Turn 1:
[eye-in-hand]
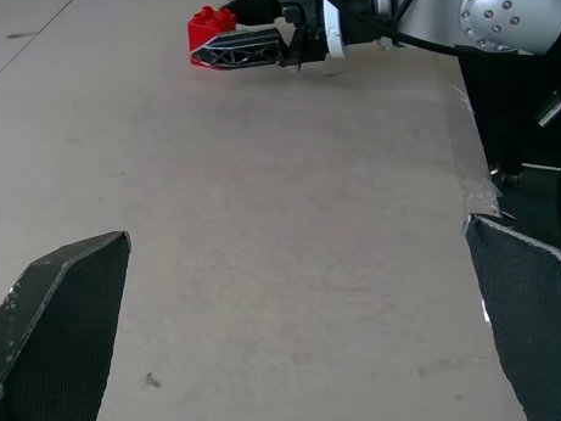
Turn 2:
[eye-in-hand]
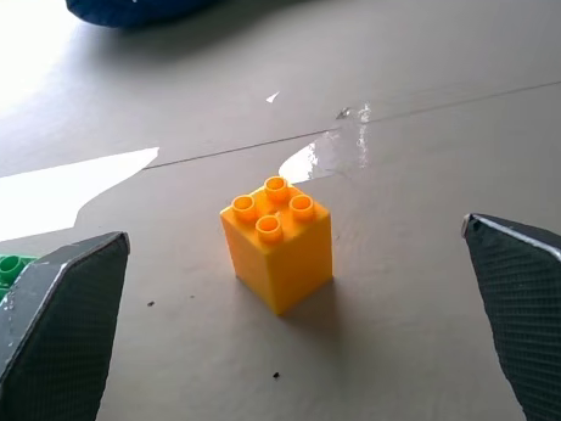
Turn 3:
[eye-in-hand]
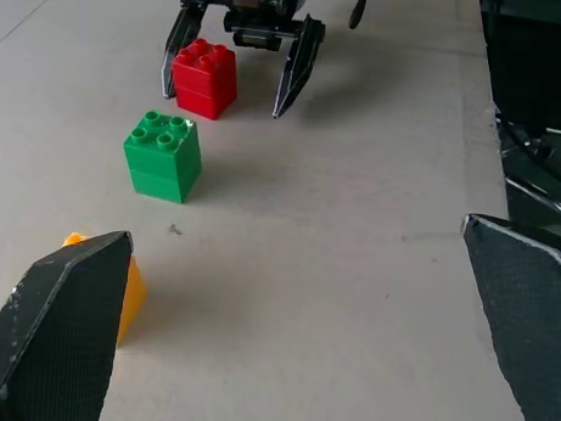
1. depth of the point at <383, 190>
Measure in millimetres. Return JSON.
{"value_mm": 281}
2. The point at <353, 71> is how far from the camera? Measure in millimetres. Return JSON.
{"value_mm": 359}
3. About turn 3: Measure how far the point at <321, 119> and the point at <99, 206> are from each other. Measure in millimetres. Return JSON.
{"value_mm": 153}
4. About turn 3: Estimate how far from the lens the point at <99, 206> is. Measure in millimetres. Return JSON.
{"value_mm": 268}
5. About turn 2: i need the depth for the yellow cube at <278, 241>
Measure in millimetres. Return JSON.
{"value_mm": 176}
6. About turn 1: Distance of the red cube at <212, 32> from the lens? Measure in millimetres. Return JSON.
{"value_mm": 362}
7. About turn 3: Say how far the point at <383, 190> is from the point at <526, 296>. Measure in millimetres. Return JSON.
{"value_mm": 203}
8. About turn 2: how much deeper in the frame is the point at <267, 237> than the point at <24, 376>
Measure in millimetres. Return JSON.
{"value_mm": 116}
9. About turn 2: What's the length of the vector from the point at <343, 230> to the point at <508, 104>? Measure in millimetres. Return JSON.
{"value_mm": 143}
